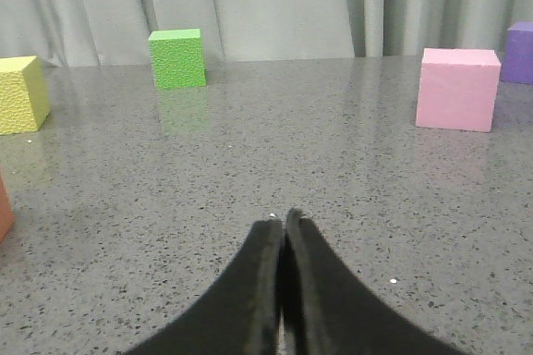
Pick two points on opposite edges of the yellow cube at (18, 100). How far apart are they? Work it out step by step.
Real size ≈ 7.7 cm
Edge pixels: (18, 57), (18, 132)
Size in the image = 132 - 57 = 75 px
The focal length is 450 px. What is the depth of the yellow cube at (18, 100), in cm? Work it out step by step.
Distance = focal length × real size / size in the image = 450 × 7.7 / 75 = 46.2 cm
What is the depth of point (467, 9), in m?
0.673
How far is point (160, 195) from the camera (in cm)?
31.7
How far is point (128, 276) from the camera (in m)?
0.240
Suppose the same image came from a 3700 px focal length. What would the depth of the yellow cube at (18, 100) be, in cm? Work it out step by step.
Distance = focal length × real size / size in the image = 3700 × 7.7 / 75 = 379.9 cm
